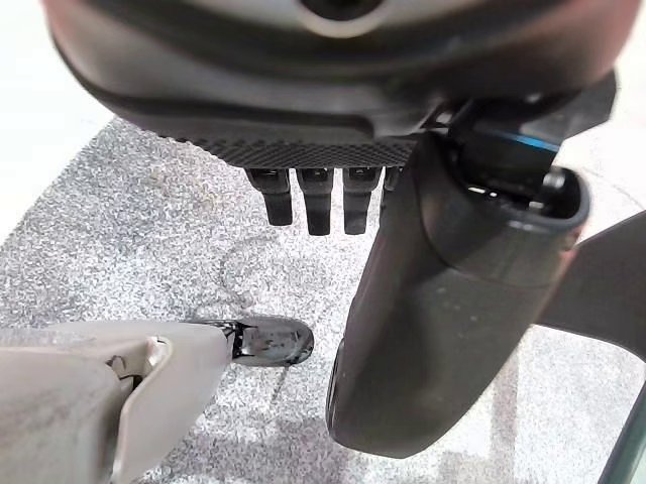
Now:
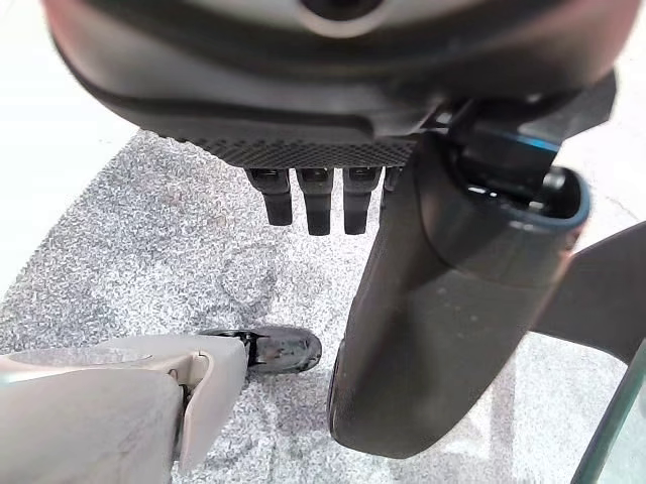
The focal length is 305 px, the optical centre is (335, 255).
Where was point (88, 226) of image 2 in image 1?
[66, 208]
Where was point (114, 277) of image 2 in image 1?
[93, 263]
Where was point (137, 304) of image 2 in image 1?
[117, 291]
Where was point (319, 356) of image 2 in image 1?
[311, 348]
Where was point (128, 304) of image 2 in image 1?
[107, 291]
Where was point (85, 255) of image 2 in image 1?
[62, 239]
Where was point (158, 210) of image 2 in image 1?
[141, 192]
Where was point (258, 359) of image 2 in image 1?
[245, 351]
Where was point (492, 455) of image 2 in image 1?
[492, 454]
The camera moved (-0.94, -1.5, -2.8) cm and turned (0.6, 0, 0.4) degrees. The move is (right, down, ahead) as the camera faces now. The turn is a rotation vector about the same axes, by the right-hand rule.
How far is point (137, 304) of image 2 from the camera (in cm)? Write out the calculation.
Same point in image 1: (117, 291)
Lens distortion: small
Corrected for the turn = (117, 291) rotated by (-0.6, 0, -0.4) degrees = (117, 296)
Parallax in x = 117 − 137 = -20 px
Pixels from centre = 117 − 335 = -218 px
Depth = (focal length × move right − pixels from centre × move ahead) ÷ parallax = (305 × (-0.94) − (-218) × (-2.8)) ÷ (-20) = (-286.7 − 610.4) ÷ (-20) = -897.1 ÷ (-20) = 44.9 cm
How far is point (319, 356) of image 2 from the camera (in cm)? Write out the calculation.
Same point in image 1: (311, 348)
Lens distortion: small
Corrected for the turn = (311, 348) rotated by (-0.6, 0, -0.4) degrees = (312, 352)
Parallax in x = 312 − 319 = -7 px, too small to triangulate
Estimated depth ≈ 46.6 cm
